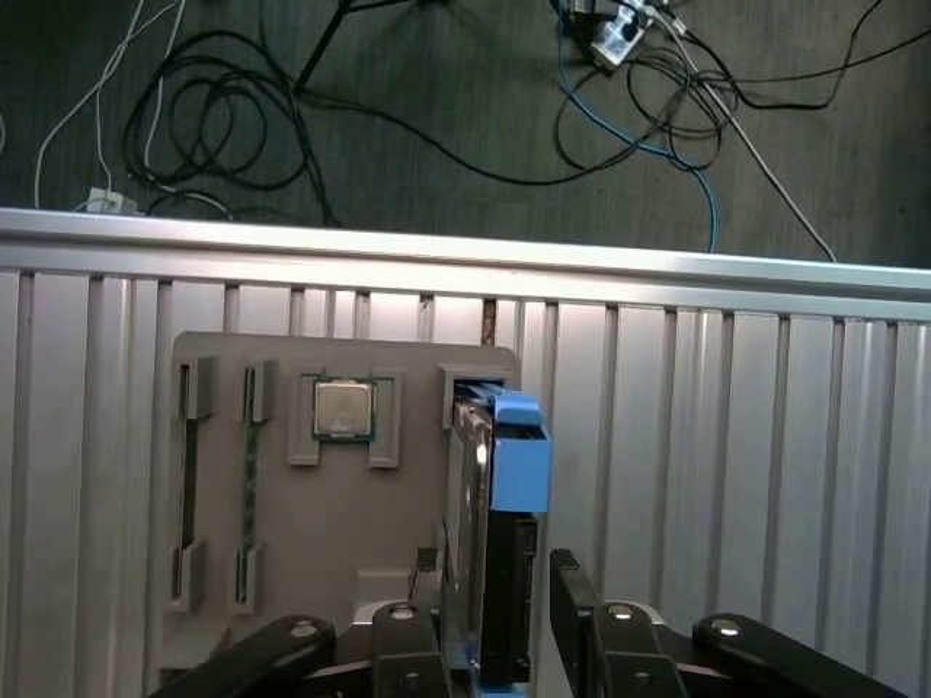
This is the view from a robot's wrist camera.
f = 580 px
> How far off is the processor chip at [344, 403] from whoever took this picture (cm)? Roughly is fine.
34
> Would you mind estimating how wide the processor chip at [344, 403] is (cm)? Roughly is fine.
3
